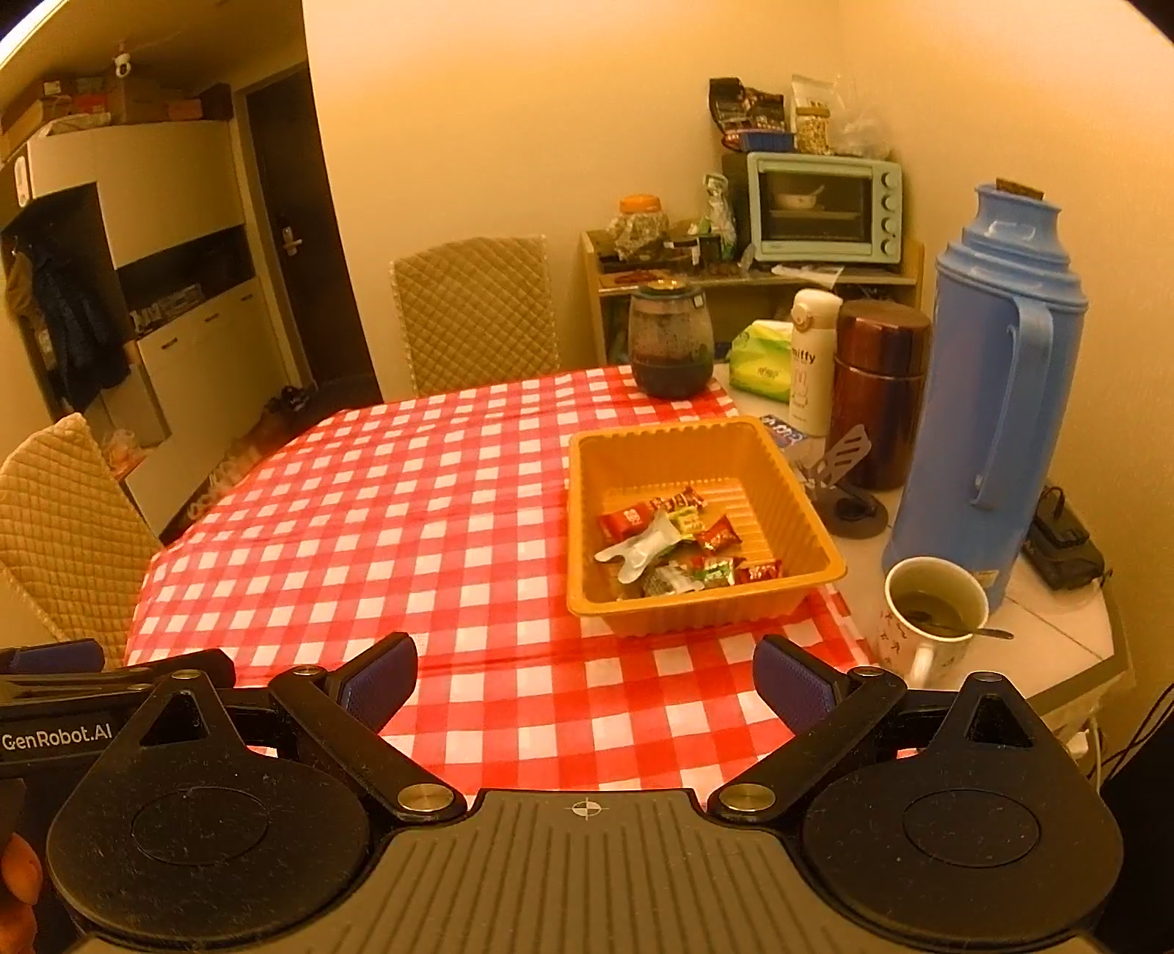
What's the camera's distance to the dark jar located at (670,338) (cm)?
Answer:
73.9cm
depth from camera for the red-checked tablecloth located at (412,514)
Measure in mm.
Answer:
634mm
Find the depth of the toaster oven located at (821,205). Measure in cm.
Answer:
119.5cm
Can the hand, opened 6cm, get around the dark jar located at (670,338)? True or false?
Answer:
False
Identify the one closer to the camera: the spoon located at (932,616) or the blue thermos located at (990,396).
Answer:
The blue thermos
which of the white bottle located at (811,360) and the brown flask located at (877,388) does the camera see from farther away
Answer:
The white bottle
